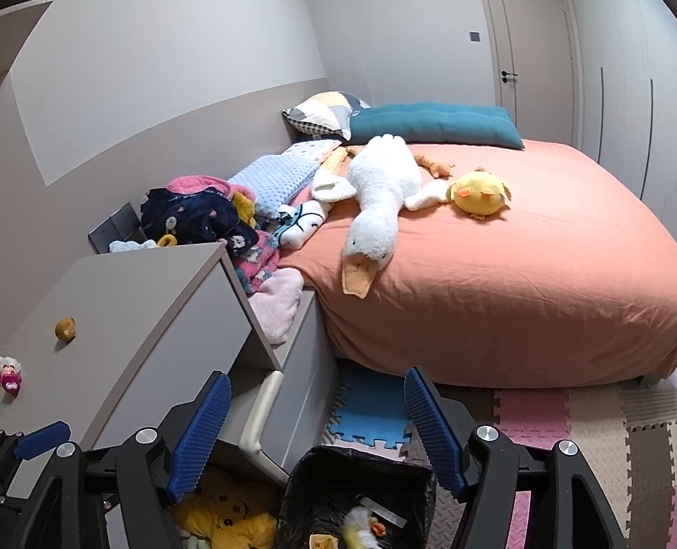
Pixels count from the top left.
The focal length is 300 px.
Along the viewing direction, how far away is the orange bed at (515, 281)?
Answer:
About 70.2 centimetres.
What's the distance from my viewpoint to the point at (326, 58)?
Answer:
About 232.8 centimetres.
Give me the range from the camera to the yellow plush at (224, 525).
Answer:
About 58.0 centimetres.
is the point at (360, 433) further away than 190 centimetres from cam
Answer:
No.
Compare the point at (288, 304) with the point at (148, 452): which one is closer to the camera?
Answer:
The point at (148, 452).
